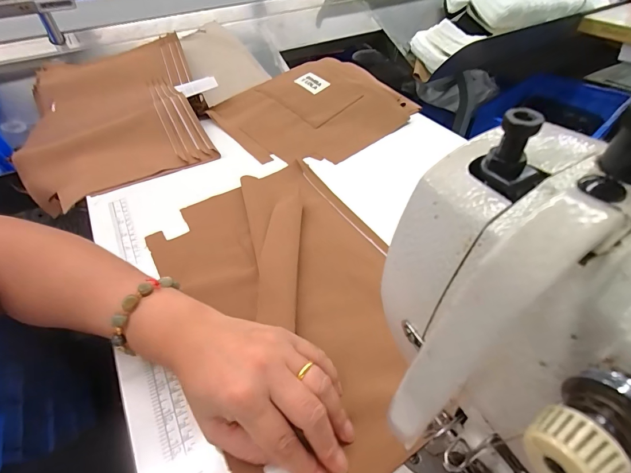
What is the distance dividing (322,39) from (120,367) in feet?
3.02

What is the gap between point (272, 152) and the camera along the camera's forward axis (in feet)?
1.70

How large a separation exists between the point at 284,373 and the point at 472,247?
169mm

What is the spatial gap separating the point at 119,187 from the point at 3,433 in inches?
19.97

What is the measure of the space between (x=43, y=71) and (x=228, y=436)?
32.25 inches

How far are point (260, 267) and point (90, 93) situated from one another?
1.921 ft

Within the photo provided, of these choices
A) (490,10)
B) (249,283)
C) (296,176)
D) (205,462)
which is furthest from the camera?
(490,10)

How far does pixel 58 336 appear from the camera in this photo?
808 mm

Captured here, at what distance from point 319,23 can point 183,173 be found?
685 millimetres

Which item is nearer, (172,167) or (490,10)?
(172,167)

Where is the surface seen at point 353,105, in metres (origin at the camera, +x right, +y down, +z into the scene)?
(0.063, -0.221, 0.565)

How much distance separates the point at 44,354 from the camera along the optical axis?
781 millimetres

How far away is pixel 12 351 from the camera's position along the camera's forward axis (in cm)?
70.9

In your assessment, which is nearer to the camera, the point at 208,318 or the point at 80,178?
the point at 208,318

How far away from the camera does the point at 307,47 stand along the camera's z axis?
891 millimetres

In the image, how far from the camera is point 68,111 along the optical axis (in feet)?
2.06

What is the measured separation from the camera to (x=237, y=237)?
1.260 feet

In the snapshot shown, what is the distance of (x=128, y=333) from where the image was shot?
0.872 ft

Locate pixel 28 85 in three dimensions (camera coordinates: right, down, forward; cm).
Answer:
(-58.3, -30.7, 68.1)

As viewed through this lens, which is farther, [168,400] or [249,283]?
[249,283]

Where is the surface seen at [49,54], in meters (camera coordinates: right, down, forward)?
(-0.575, -0.393, 0.723)

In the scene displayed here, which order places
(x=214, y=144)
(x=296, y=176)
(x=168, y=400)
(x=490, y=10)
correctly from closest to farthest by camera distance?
(x=168, y=400)
(x=296, y=176)
(x=214, y=144)
(x=490, y=10)

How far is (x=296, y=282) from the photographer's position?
1.148 ft
